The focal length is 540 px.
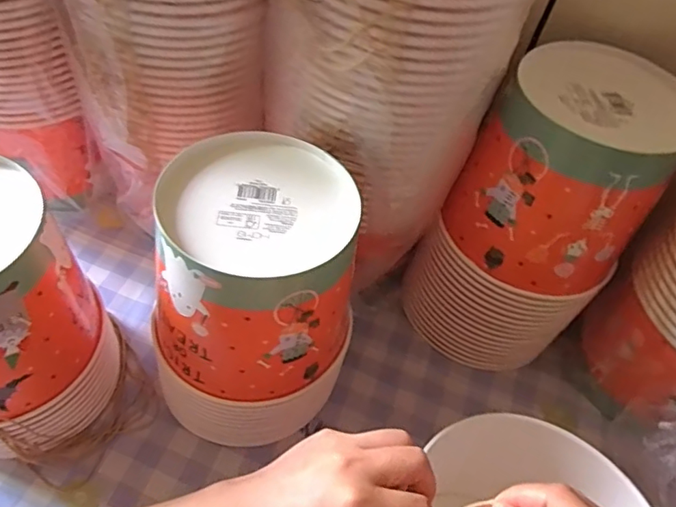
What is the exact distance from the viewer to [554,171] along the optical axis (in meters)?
0.398

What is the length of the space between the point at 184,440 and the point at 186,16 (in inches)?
13.32

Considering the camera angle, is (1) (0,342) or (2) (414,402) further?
(2) (414,402)

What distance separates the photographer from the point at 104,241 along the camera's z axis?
0.579m

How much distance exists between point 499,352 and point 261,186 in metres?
0.303

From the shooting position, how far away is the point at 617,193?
389 millimetres

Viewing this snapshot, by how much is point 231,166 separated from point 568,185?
233 millimetres

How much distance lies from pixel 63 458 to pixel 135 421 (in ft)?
0.211

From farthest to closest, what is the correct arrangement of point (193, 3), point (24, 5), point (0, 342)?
1. point (24, 5)
2. point (193, 3)
3. point (0, 342)

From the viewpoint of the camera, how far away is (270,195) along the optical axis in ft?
1.193

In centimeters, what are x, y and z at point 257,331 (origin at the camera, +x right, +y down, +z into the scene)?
(-5.2, 5.0, 33.7)

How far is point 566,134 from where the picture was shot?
0.399 meters

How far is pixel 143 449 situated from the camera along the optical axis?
0.443m

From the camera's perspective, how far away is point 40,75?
1.481 ft

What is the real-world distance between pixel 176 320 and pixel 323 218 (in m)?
0.120

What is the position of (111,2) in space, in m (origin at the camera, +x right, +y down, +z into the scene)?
(-0.151, -0.165, 0.361)

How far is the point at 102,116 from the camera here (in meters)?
0.438

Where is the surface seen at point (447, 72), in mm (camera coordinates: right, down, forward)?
(68, -114, 364)

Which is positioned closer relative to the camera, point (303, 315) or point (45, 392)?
point (303, 315)

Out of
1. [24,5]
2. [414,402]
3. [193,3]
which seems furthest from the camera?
[414,402]

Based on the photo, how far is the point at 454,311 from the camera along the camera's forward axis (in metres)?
0.530

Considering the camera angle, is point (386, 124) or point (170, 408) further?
point (170, 408)

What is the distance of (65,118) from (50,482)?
0.329 metres
